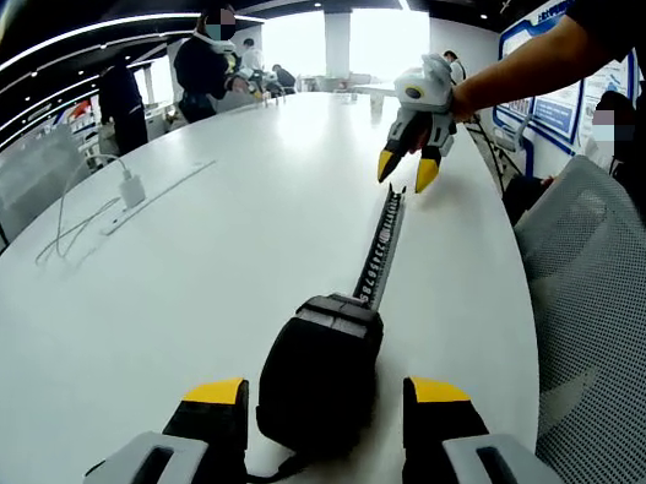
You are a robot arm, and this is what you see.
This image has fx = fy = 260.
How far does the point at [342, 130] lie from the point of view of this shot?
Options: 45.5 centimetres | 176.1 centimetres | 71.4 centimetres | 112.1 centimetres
71.4 centimetres
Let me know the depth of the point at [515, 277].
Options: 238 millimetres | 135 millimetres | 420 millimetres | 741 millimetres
238 millimetres
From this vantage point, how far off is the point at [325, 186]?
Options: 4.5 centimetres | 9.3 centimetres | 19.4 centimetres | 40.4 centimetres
40.4 centimetres
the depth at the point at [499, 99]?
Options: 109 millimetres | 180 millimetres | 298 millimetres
298 millimetres
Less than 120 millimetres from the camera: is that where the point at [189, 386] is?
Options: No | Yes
No
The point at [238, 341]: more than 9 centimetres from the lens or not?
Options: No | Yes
Yes
